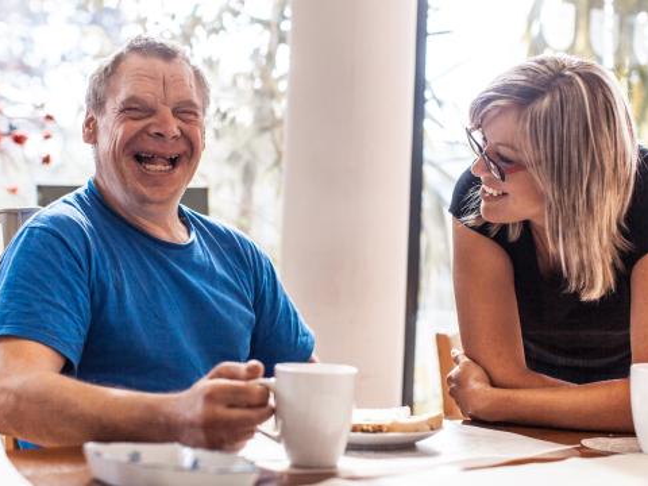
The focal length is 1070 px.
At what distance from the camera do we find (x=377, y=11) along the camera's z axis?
9.65 feet

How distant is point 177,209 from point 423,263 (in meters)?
1.81

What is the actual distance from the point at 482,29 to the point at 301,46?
2.20 ft

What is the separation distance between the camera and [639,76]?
319cm

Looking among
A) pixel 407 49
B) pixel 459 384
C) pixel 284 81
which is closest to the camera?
pixel 459 384

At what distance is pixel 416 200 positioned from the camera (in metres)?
3.41

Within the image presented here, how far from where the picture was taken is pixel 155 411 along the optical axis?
1.09 m

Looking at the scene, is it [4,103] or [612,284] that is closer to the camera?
[612,284]

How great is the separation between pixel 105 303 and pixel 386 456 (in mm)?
465

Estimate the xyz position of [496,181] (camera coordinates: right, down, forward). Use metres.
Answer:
(0.26, -0.09, 1.60)

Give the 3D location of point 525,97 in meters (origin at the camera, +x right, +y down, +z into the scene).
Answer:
(0.30, -0.22, 1.60)

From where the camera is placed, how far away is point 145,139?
5.29ft

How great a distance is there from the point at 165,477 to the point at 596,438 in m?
0.68

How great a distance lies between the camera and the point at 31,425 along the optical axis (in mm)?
1201

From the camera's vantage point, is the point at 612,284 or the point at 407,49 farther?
the point at 407,49

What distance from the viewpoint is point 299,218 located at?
300 centimetres

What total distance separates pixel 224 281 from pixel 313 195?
136cm

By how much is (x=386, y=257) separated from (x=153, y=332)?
1.62 metres

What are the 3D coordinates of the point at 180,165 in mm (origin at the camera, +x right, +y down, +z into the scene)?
(-221, -119, 1637)

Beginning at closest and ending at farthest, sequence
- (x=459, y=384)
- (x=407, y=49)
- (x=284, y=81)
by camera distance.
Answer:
(x=459, y=384) → (x=407, y=49) → (x=284, y=81)

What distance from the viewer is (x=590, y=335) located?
1694mm

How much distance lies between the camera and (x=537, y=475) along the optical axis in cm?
109

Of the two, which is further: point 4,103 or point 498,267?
point 4,103
